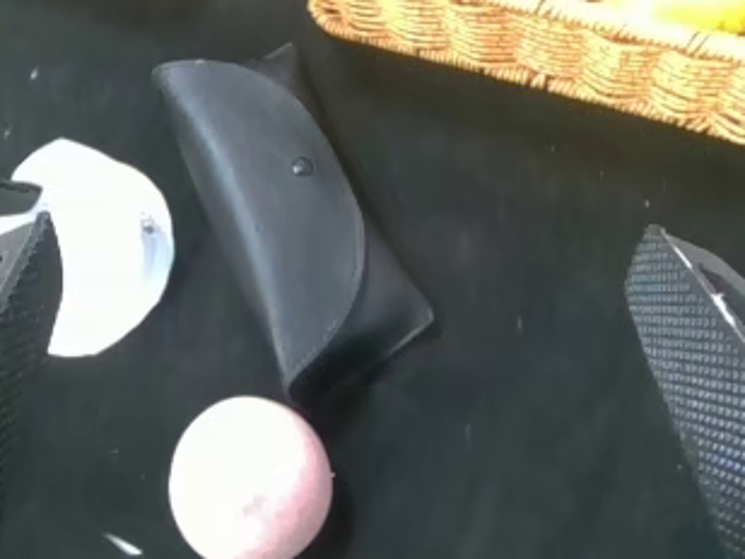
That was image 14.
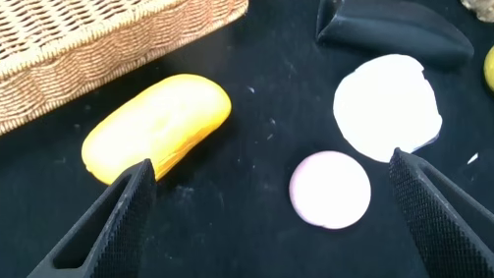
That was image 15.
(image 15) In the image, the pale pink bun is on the right.
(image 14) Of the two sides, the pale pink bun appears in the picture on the left.
